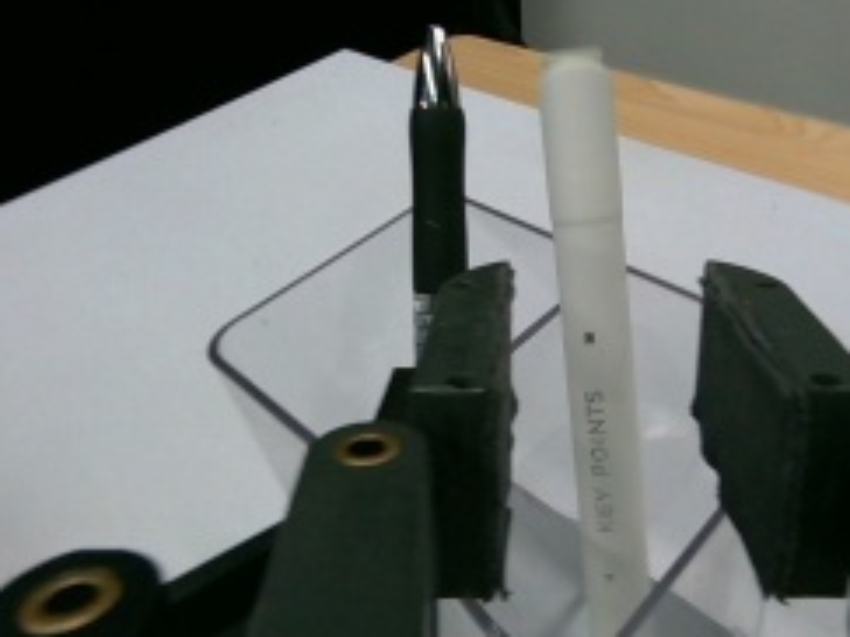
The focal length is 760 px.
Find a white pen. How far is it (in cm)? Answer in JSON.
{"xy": [582, 145], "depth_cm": 10.5}
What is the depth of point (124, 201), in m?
0.397
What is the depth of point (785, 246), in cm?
30.2
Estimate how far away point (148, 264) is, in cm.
34.6
